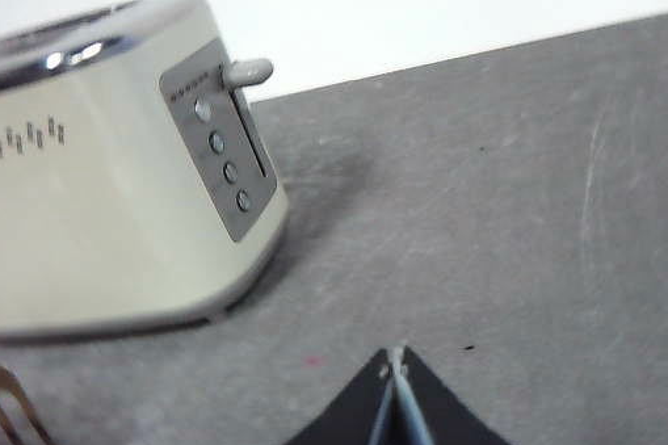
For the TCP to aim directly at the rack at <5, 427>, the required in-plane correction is 208 millimeters to the left and 131 millimeters down.
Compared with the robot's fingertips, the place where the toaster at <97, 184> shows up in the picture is higher.
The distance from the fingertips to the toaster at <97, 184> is 270 millimeters.
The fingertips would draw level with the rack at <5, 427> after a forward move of 157 millimeters.
